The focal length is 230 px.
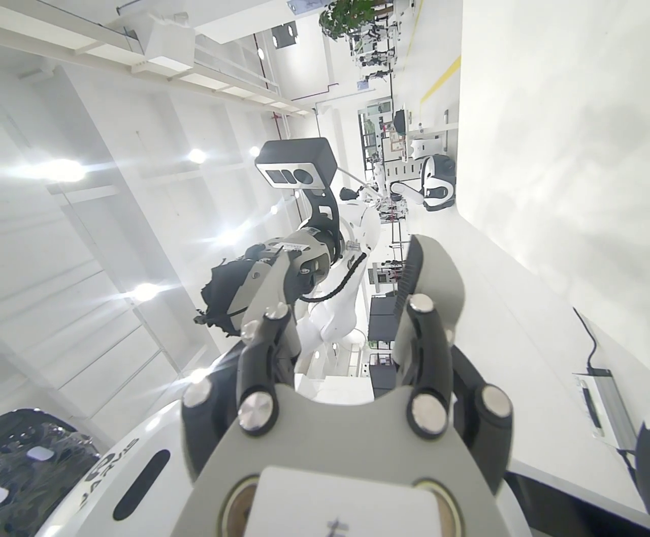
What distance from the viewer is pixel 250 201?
18.658ft

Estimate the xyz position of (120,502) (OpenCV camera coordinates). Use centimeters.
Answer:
(-28.4, 31.7, 28.1)

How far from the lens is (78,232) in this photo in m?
3.076

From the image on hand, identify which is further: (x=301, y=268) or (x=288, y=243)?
(x=288, y=243)

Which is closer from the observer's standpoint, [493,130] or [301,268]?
[301,268]

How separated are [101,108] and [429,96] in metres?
4.764

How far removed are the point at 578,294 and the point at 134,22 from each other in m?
5.241

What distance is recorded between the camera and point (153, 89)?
377.9 centimetres

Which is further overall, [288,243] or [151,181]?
[151,181]

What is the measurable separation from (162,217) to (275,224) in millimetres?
2850

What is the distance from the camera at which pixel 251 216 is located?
5731 mm

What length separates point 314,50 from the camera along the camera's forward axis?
527.6cm

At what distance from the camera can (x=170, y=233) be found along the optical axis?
4.055m

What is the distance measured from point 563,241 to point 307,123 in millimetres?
7596

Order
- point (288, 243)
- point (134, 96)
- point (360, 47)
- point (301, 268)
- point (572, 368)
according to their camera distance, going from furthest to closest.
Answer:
point (360, 47), point (134, 96), point (572, 368), point (288, 243), point (301, 268)

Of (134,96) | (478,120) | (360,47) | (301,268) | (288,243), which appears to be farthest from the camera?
(360,47)

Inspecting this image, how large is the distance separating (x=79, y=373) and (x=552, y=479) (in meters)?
4.932

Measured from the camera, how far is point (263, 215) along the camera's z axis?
239.83 inches

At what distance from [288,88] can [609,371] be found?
7.243 m

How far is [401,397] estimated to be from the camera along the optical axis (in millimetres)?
62

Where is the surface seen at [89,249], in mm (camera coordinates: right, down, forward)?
(-3580, -19, 3180)

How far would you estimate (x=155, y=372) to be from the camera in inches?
154.10

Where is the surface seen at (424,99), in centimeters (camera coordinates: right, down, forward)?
(134.5, -254.9, 380.9)
